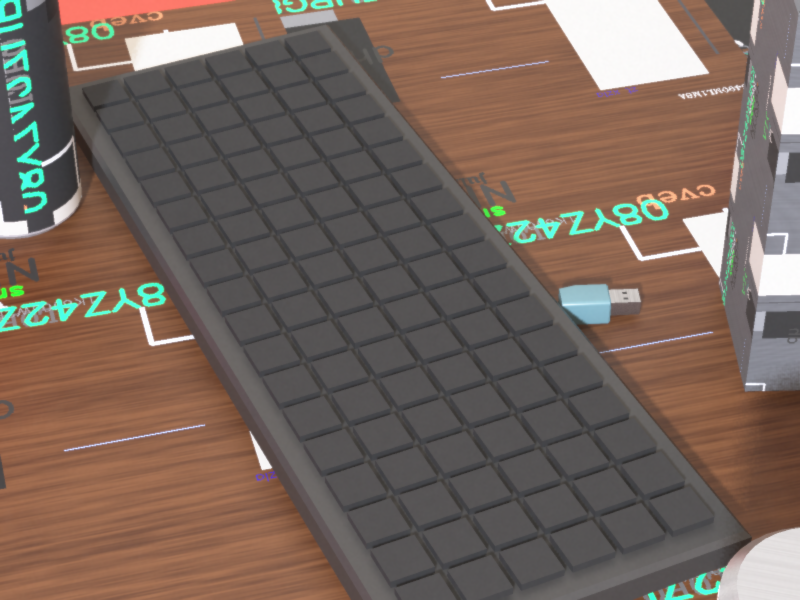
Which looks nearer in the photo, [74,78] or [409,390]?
[409,390]

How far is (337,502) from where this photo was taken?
27.46 inches

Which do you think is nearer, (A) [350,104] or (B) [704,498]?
(B) [704,498]

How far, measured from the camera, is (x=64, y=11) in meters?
2.541

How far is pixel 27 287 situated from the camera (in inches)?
31.90

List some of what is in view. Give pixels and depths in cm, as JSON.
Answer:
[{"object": "plug", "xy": [598, 303], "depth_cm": 78.5}]

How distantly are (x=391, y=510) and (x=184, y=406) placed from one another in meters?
0.106

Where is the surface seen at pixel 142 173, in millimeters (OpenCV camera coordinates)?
(-106, -52, 841)

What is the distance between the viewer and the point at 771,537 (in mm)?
519

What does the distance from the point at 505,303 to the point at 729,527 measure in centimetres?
13.8

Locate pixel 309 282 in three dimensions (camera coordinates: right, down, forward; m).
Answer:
(-0.035, -0.007, 0.790)

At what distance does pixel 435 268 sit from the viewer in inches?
31.19

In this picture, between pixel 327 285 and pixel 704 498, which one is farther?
pixel 327 285

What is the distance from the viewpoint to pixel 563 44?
949 millimetres

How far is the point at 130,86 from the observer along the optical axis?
89.1 centimetres

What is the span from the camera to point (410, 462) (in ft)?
2.325

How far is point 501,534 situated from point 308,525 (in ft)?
0.225

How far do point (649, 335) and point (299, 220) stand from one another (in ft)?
0.479
